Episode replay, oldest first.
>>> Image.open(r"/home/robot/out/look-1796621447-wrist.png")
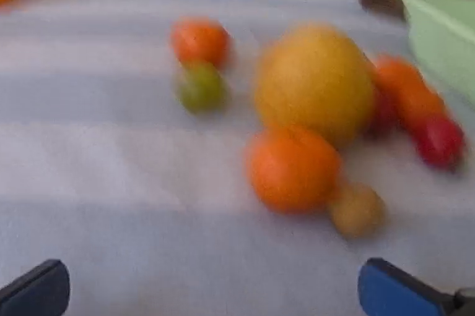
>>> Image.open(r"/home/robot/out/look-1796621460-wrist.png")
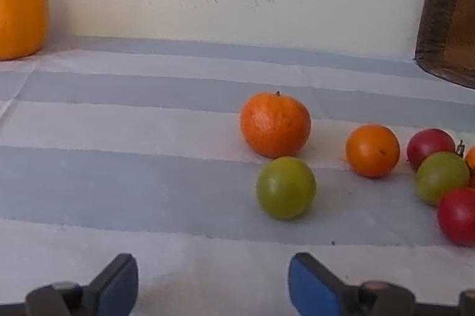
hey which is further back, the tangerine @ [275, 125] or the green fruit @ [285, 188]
tangerine
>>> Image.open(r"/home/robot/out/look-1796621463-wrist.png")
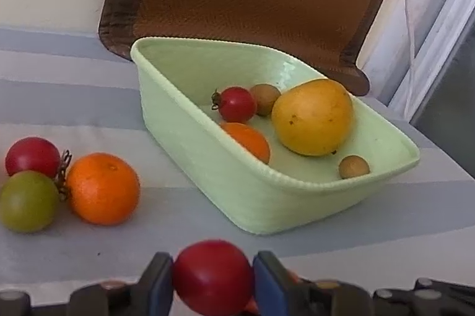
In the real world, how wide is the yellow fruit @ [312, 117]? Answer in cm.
6.1
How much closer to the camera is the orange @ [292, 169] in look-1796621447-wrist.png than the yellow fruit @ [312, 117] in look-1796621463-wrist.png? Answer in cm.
12.6
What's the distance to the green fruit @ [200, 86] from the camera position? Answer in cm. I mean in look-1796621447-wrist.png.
26.3
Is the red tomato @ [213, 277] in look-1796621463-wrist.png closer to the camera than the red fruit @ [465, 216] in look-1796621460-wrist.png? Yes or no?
Yes
